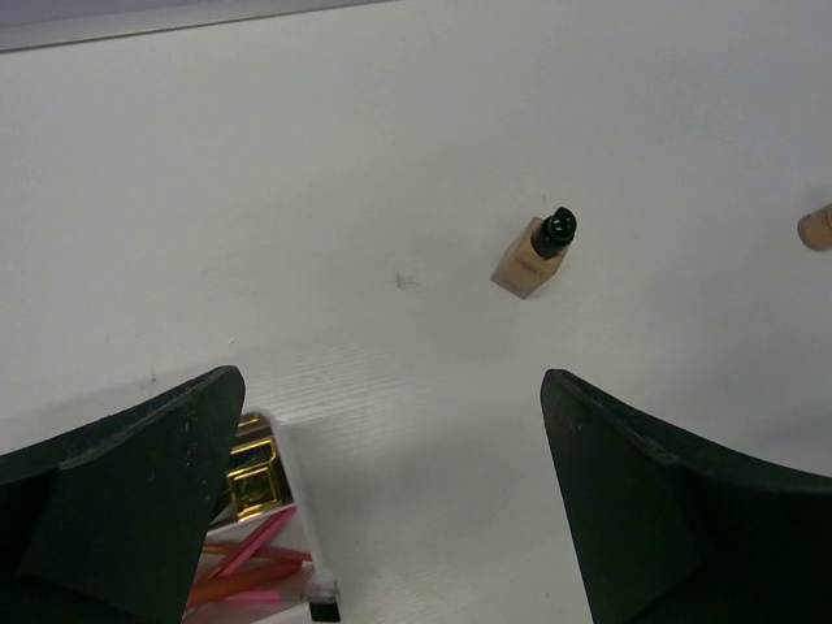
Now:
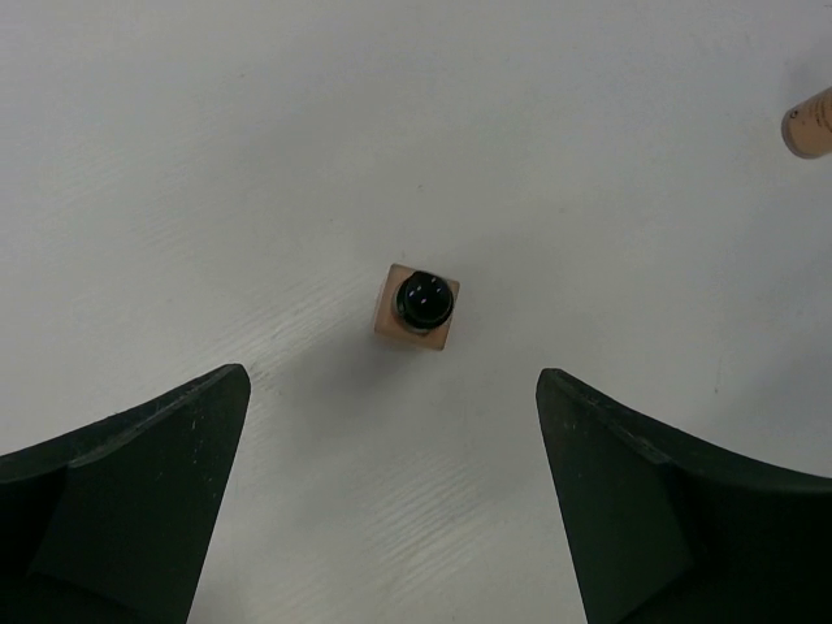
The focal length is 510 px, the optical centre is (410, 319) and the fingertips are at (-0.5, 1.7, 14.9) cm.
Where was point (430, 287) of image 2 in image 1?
[561, 220]
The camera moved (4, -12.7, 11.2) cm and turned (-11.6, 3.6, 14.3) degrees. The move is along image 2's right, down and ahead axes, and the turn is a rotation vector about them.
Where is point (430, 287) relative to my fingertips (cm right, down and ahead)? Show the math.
Same point in image 1: (561, 220)
Lens distortion: small
Without the rotation = (561, 220) rotated by (11.6, -3.6, -14.3) degrees = (492, 77)
Parallax in y = 77 - 287 = -210 px
Pixels from centre = 77 - 319 = -242 px
Depth = (focal length × move down - pixels from centre × move ahead) / parallax = (510 × (-12.7) - (-242) × 11.2) / (-210) = (-6477 - (-2710.4)) / (-210) = -3766.6 / (-210) = 17.9 cm
Right of the camera = (x - centre x) × depth / focal length = (430 - 410) × 17.9 / 510 = 0.7 cm
Down from the camera = (y - centre y) × depth / focal length = (287 - 319) × 17.9 / 510 = -1.1 cm
From the fingertips = (right, down, depth) - fingertips = (0.7, -1.1, 17.9) - (-0.5, 1.7, 14.9) = (1.2, -2.8, 3.0) cm
Between the fingers? no
